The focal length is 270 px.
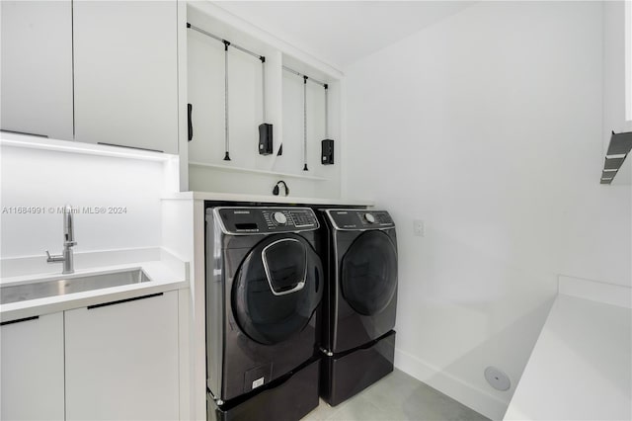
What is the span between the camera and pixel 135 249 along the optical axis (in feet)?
5.85

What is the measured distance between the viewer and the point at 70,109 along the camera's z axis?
1299 millimetres

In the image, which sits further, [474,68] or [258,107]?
[258,107]

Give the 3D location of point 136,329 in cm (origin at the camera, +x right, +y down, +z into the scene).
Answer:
(-84, 56, 124)

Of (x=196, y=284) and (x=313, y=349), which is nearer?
(x=196, y=284)

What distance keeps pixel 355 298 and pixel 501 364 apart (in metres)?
0.94

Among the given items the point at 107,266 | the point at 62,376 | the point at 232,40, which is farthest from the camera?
the point at 232,40

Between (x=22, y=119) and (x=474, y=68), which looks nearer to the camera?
(x=22, y=119)

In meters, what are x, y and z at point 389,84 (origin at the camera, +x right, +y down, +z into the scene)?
(0.62, -1.06, 2.24)

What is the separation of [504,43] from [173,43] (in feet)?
6.59

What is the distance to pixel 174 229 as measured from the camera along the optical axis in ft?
5.29

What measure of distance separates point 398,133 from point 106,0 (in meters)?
1.99

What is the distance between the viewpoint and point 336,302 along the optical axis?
5.38 feet

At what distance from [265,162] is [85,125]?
125cm

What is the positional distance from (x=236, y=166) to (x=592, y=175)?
7.31 ft

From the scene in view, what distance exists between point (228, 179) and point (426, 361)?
2.07m

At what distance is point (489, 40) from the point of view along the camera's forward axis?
169 centimetres

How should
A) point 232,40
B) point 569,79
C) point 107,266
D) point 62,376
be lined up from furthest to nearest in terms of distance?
point 232,40
point 107,266
point 569,79
point 62,376

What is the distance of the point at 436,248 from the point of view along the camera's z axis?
192 cm

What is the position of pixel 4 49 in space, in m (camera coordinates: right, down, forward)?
(-1.35, -0.70, 1.15)

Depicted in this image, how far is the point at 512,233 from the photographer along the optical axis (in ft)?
5.19

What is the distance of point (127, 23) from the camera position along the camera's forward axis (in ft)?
4.71

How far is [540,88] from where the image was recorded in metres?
1.48
